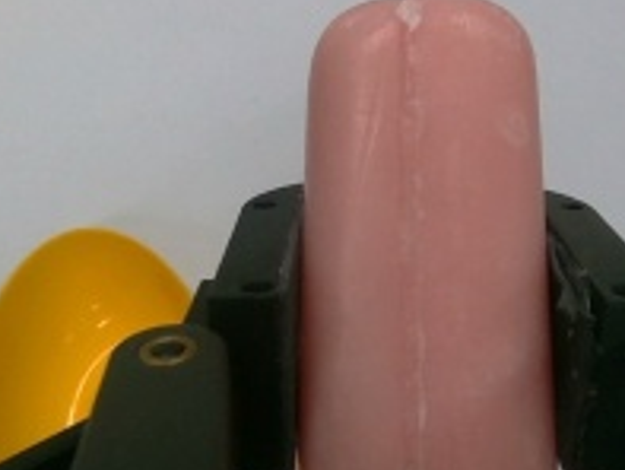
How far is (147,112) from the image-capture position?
0.30 meters

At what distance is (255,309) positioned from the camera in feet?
0.24

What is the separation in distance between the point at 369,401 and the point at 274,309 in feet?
0.04

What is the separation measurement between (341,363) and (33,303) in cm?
16.1

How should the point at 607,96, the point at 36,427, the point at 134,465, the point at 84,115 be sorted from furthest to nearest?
1. the point at 84,115
2. the point at 607,96
3. the point at 36,427
4. the point at 134,465

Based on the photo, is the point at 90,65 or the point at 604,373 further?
the point at 90,65

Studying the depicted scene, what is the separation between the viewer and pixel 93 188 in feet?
0.93

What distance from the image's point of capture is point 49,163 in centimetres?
29.3

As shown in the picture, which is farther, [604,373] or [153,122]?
[153,122]

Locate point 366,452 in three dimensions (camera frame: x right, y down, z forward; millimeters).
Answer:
(6, 22, 70)

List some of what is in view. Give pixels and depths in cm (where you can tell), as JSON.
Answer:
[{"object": "pink sausage", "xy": [417, 119]}, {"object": "yellow bowl", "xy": [68, 341], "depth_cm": 21.9}]

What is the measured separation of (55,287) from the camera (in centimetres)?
21.4

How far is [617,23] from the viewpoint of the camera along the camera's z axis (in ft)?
0.97

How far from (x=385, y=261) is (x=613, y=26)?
10.65 inches

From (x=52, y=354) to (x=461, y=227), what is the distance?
175 millimetres

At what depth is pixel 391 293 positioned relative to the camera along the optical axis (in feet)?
0.24

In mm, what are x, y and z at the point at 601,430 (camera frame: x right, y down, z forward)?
(31, 21, 71)

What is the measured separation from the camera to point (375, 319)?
0.239 ft
